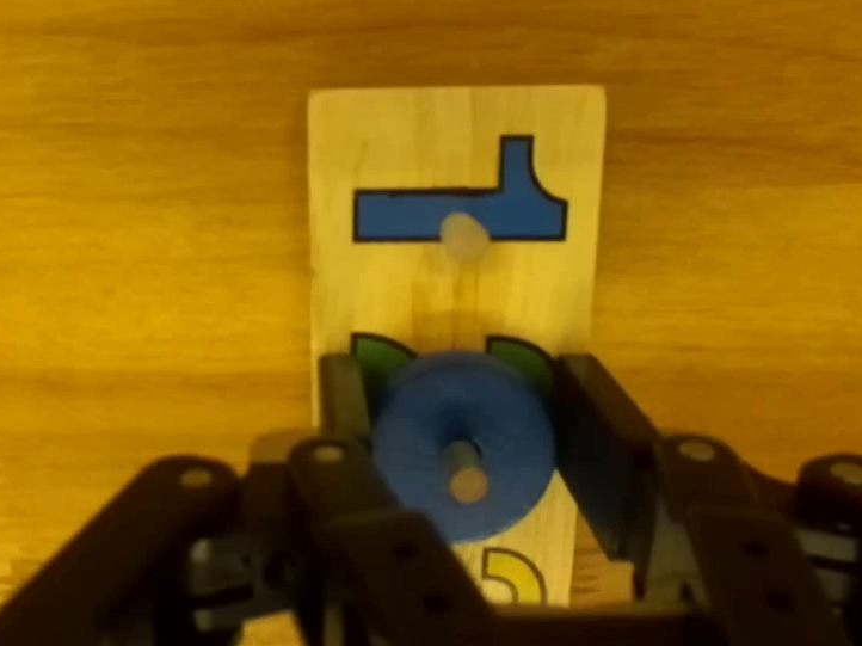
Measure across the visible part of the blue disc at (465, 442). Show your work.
Physical size: about 3.4 cm
Endpoints: (394, 378), (534, 505)
Apparent size = sqrt((534 - 394)^2 + (505 - 378)^2) = 189 px
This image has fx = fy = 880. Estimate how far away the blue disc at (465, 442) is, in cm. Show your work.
Depth = focal length * physical size / apparent size = 880 * 3.4 / 189 = 15.8 cm
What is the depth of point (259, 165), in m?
0.169
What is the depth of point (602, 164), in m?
0.169
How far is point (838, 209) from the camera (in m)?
0.171
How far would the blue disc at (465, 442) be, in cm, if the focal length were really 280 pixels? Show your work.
Depth = focal length * physical size / apparent size = 280 * 3.4 / 189 = 5.0 cm
